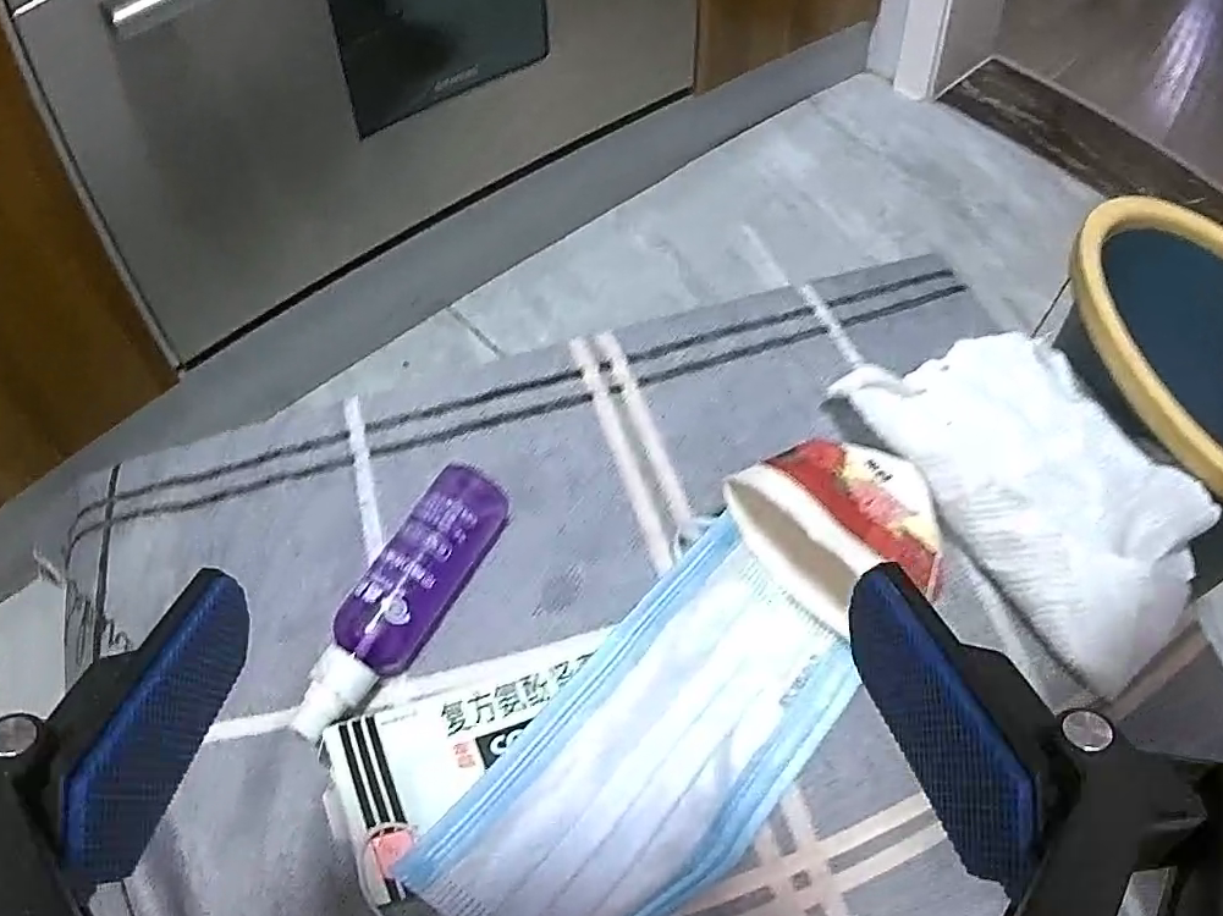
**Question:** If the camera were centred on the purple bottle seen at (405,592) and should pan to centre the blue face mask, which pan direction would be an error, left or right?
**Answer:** Left

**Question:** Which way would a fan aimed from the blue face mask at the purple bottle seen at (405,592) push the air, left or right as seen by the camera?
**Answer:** Left

